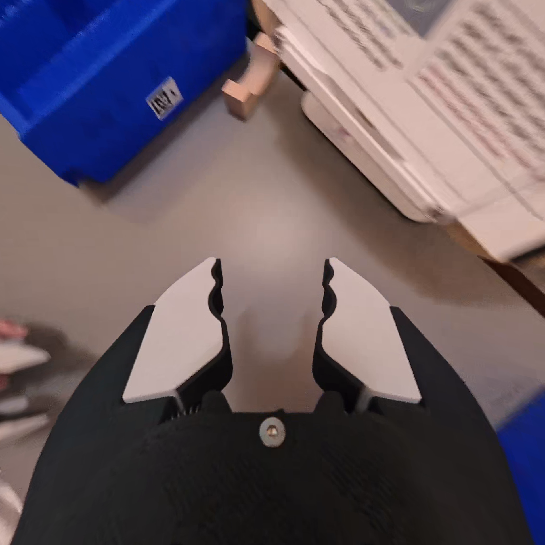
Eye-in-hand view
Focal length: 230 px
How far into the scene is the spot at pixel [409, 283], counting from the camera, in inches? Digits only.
10.8
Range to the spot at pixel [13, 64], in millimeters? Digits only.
290
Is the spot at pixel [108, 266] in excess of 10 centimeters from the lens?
Yes
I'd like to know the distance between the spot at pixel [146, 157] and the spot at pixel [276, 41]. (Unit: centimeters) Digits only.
20.5
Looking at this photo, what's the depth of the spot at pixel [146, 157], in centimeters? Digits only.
30.0
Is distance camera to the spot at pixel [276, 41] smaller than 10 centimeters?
No
